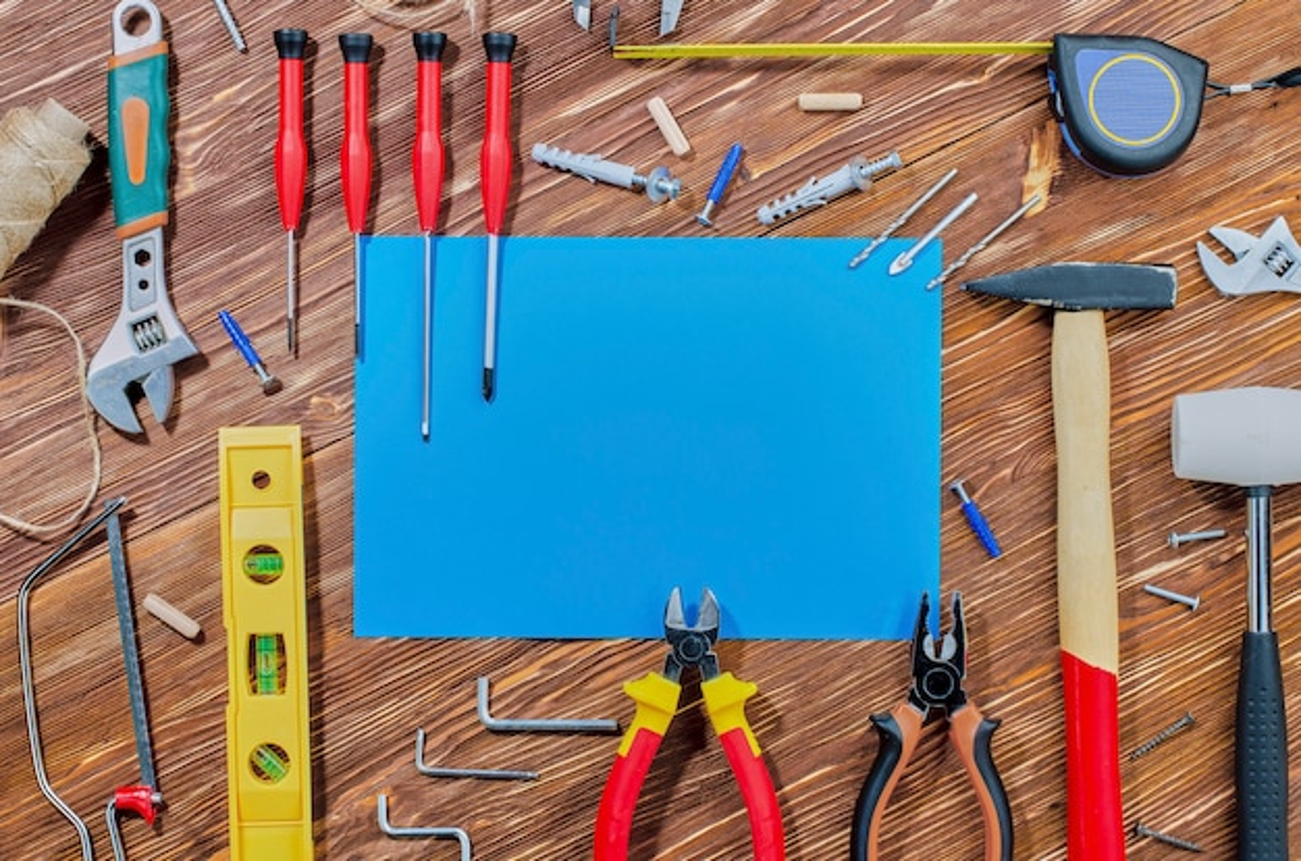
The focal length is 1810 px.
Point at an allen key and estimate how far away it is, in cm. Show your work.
Pixel: (539, 722)
Opposite edges: (479, 710), (618, 731)
Span in the image = √((618 − 479)² + (731 − 710)²) = 141 px
Real span ≈ 7.1 cm
Depth = focal length × real span ÷ span in the image = 1810 × 7.1 ÷ 141 = 91.1 cm
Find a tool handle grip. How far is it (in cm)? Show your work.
Pixel: (497, 132)
Opposite edges: (493, 233), (499, 34)
Span in the image = √((499 − 493)² + (233 − 34)²) = 199 px
Real span ≈ 9.9 cm
Depth = focal length × real span ÷ span in the image = 1810 × 9.9 ÷ 199 = 90.0 cm
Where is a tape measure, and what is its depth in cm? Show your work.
Pixel: (1125, 100)
Opposite edges: (1048, 67), (1196, 129)
Span in the image = √((1196 − 1048)² + (129 − 67)²) = 160 px
Real span ≈ 7.9 cm
Depth = focal length × real span ÷ span in the image = 1810 × 7.9 ÷ 160 = 89.4 cm
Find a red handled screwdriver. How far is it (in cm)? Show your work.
Pixel: (429, 177)
Opposite edges: (425, 435), (429, 36)
Span in the image = √((429 − 425)² + (435 − 36)²) = 399 px
Real span ≈ 19.8 cm
Depth = focal length × real span ÷ span in the image = 1810 × 19.8 ÷ 399 = 89.8 cm
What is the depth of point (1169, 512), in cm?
91.2
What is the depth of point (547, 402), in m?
0.916
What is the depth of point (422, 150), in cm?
89.6
